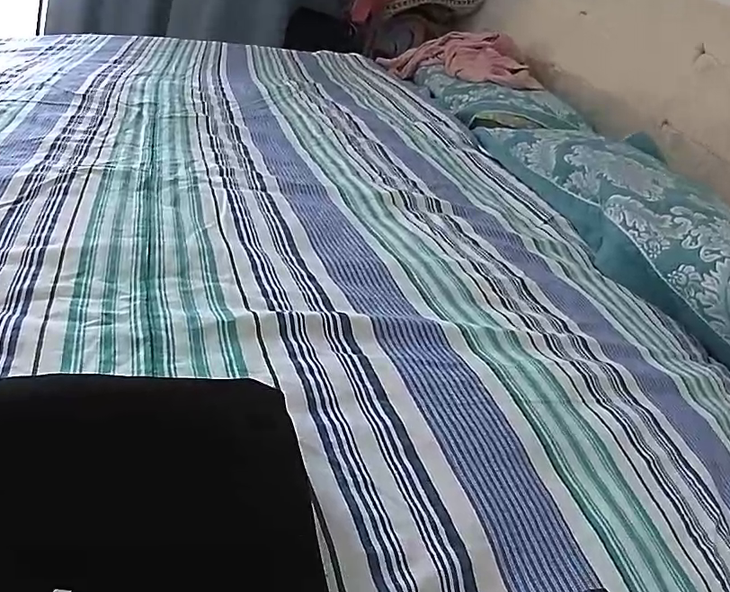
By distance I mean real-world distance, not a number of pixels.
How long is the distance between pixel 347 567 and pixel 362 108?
3.134ft

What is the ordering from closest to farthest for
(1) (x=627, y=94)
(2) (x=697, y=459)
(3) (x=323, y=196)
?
(2) (x=697, y=459), (3) (x=323, y=196), (1) (x=627, y=94)

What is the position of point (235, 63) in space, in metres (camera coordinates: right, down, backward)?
(-0.284, -0.563, -1.203)

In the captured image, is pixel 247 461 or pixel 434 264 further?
pixel 434 264

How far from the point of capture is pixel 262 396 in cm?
21.8

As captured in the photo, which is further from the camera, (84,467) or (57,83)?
(57,83)

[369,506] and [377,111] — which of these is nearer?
[369,506]

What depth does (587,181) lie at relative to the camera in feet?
2.316

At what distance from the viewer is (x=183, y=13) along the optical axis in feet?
6.578

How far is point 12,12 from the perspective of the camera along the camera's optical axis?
6.829ft

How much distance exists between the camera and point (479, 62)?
4.281ft

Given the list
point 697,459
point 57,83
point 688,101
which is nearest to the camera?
point 697,459

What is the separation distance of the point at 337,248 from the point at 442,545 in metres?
0.292

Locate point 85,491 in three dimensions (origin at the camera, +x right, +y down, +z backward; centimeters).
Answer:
(-9.4, 6.2, -16.1)

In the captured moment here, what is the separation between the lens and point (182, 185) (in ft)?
1.643

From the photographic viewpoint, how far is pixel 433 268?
0.467 meters

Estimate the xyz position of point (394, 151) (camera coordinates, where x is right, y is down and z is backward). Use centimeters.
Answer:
(4.4, -21.6, -80.1)

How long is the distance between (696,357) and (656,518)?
11.51 inches

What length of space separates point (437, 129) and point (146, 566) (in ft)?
3.003

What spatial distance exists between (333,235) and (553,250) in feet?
0.867

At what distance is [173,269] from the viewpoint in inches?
14.09

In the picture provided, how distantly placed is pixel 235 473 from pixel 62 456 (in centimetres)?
6.4

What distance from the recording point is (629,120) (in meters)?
1.081
